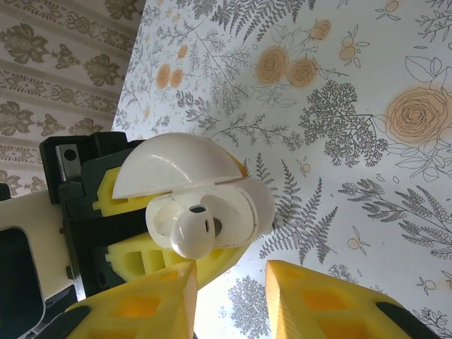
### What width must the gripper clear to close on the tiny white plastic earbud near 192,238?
1.3 cm

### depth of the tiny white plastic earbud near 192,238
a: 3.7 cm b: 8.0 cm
b: 8.0 cm

